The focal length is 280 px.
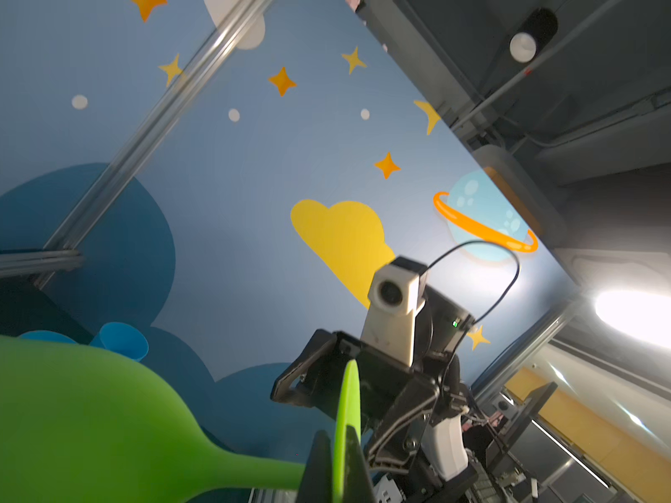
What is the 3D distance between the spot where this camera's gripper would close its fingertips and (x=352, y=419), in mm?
15

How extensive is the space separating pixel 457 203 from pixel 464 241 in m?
0.091

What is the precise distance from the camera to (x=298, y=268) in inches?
28.20

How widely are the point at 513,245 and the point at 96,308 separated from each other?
3.533 feet

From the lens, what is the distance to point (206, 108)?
0.676m

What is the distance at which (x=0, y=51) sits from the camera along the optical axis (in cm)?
37.2

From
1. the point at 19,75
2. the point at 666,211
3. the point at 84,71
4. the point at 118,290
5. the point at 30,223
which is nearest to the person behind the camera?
the point at 19,75

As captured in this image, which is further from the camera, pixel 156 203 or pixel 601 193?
pixel 601 193

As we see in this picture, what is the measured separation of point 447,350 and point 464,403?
88mm

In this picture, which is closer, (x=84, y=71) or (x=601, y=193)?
(x=84, y=71)

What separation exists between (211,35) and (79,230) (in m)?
0.503

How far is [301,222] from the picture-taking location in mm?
709

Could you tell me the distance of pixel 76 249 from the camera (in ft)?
2.218

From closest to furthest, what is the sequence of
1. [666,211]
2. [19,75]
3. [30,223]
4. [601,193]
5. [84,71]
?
1. [19,75]
2. [84,71]
3. [30,223]
4. [666,211]
5. [601,193]

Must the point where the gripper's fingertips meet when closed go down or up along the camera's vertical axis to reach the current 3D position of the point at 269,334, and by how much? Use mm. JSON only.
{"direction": "down", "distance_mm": 146}

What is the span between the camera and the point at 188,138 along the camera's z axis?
67.7 centimetres

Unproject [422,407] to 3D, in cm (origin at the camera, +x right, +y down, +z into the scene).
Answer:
(6.8, 11.3, 21.0)

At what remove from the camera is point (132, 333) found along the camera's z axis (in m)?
0.514

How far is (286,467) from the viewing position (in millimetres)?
99

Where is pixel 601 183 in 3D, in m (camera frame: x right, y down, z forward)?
(2.240, -0.525, 2.473)

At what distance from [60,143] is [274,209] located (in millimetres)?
392

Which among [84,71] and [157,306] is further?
[157,306]

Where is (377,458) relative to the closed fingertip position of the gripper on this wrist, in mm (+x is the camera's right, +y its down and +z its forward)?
(33, 85, 110)

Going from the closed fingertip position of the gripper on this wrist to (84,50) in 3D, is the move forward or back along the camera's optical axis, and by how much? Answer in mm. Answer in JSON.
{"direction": "forward", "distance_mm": 362}

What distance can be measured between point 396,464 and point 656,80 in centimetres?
292.4

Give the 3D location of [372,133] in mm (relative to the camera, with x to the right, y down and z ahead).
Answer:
(88, -259, 706)

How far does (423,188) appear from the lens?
725mm
